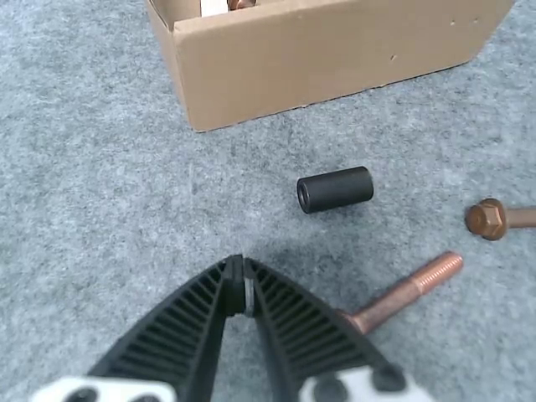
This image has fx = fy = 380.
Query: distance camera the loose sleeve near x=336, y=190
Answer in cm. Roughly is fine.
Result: 18 centimetres
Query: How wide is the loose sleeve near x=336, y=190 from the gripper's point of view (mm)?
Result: 18 millimetres
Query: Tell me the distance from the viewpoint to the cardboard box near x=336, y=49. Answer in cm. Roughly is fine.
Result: 19 centimetres
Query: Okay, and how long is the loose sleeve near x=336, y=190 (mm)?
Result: 37 millimetres
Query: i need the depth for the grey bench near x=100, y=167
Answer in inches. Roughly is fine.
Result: 8 inches
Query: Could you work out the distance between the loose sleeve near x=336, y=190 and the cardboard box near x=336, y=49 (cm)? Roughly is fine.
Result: 7 centimetres
